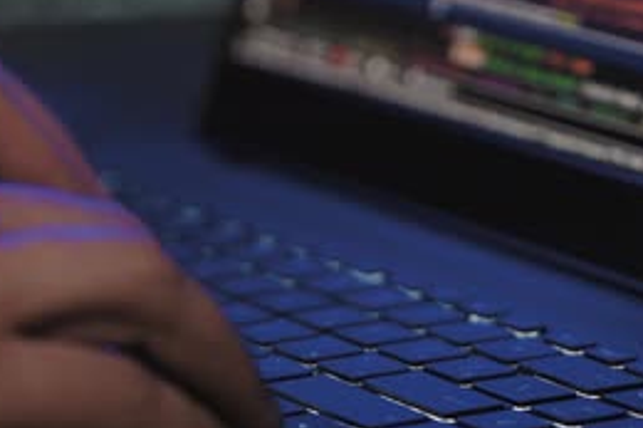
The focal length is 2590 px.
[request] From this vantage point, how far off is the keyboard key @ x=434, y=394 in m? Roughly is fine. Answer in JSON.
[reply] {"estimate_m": 0.29}
